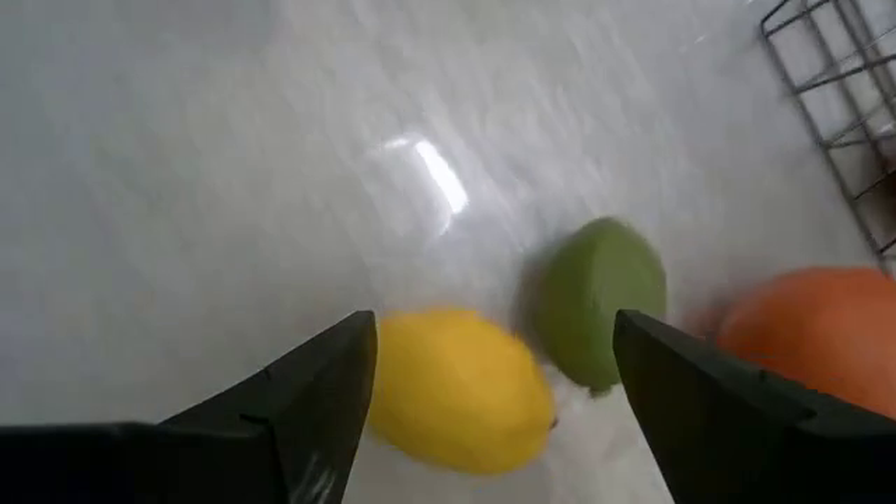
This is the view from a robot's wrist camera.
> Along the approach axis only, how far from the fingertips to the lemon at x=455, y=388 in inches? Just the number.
0.8
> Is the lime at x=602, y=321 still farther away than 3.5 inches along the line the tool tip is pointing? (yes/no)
no
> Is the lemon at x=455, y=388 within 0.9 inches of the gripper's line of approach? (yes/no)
no
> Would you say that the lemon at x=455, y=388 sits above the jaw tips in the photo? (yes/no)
no
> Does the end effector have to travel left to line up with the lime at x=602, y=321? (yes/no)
no
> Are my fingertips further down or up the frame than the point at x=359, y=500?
up
